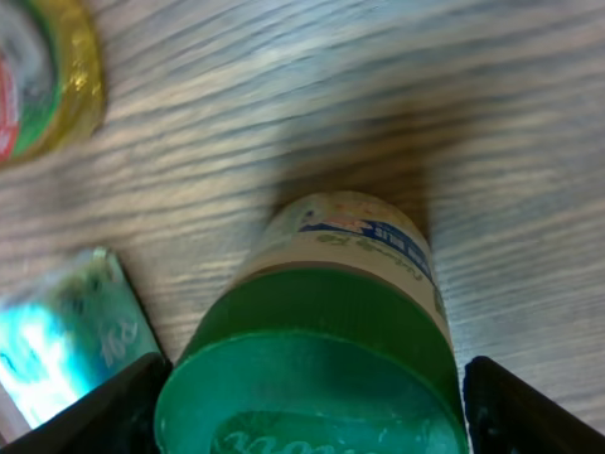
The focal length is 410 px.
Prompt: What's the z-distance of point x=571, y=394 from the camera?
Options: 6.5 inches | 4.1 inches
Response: 6.5 inches

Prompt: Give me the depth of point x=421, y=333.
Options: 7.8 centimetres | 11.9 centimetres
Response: 7.8 centimetres

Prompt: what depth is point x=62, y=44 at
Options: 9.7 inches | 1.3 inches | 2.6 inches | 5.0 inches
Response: 5.0 inches

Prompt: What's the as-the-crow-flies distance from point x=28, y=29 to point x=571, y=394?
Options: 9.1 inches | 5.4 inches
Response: 9.1 inches

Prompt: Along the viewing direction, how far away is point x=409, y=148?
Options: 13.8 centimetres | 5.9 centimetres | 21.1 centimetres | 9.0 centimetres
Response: 13.8 centimetres

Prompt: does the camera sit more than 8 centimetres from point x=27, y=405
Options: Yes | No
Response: Yes

